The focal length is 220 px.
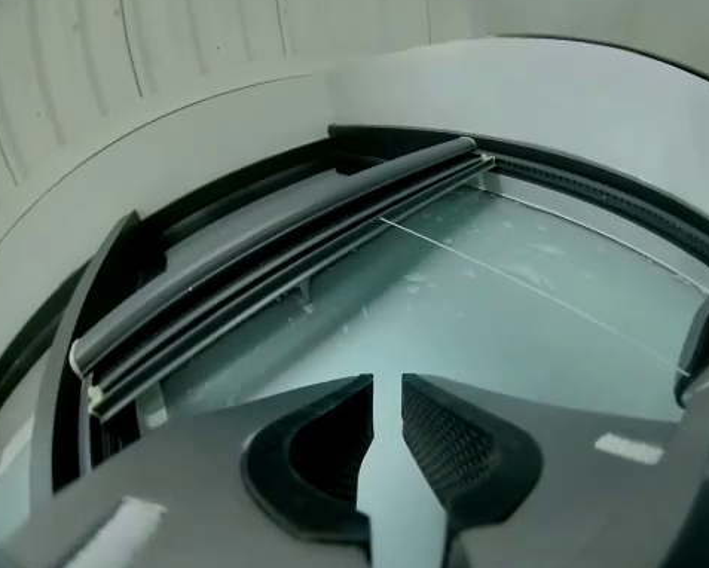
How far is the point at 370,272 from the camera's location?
1.364 feet

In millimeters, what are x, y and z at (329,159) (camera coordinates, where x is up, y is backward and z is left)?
(601, -1005, 135)

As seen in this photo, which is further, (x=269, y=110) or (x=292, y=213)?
(x=269, y=110)

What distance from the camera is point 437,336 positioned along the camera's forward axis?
12.23 inches

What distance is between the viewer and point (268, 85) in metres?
0.721

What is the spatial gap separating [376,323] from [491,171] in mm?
529

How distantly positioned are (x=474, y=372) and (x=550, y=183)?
0.502 m

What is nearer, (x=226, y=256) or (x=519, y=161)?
(x=226, y=256)

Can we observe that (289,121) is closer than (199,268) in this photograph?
No

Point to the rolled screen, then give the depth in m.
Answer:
[281, 253], 0.334 m

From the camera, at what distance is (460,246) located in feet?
1.392

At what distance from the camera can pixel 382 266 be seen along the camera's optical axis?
0.422m

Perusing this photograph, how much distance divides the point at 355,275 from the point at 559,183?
53.5cm

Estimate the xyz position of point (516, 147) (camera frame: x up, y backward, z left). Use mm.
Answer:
(344, -419, -402)

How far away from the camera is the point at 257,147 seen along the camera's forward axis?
0.836m

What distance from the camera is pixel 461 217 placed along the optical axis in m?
0.485

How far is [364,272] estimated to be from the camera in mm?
418

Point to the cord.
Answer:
(531, 287)

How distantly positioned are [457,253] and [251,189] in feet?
2.816
